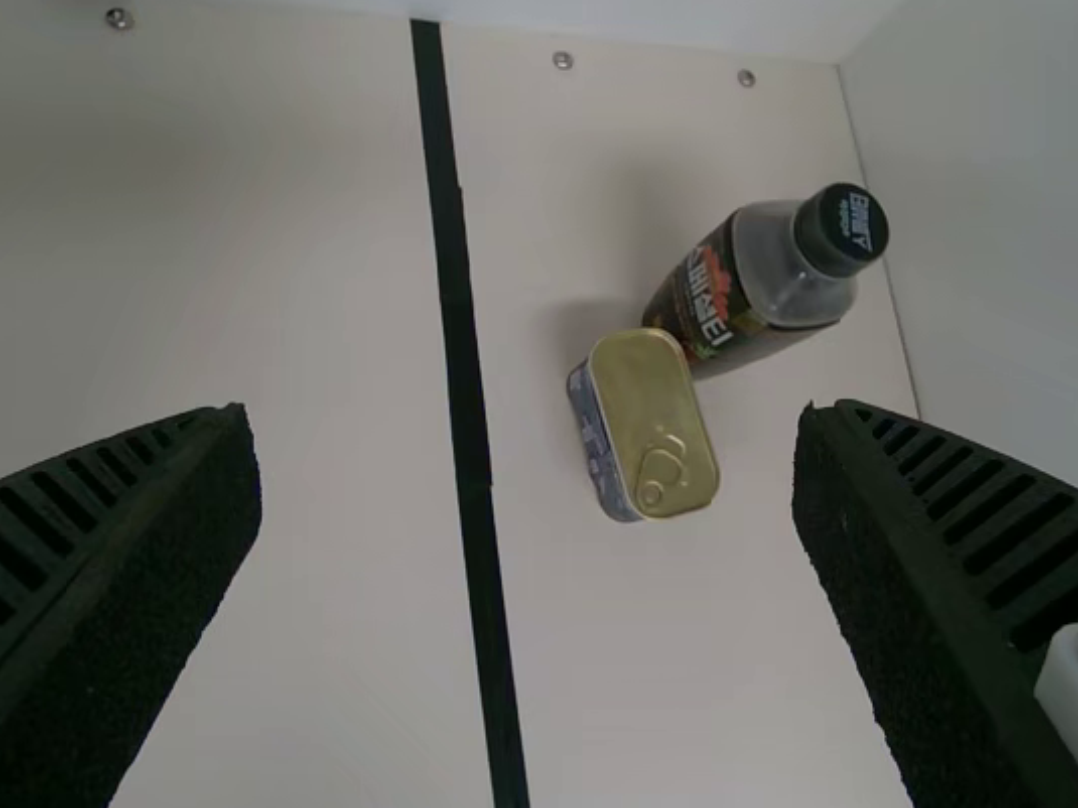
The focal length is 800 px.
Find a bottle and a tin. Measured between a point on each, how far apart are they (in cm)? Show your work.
Bottle: pixel (754, 295), depth ≈ 37.2 cm
Tin: pixel (653, 420), depth ≈ 41.9 cm
Offset across the image ≈ 7.5 cm
Depth offset = 41.9 - 37.2 = 4.7 cm
Total distance = √(offset across the image² + depth offset²) = √(7.5² + 4.7²) = 8.9 cm
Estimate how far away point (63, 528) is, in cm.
8.2
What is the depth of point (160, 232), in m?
0.405
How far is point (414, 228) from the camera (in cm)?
45.3
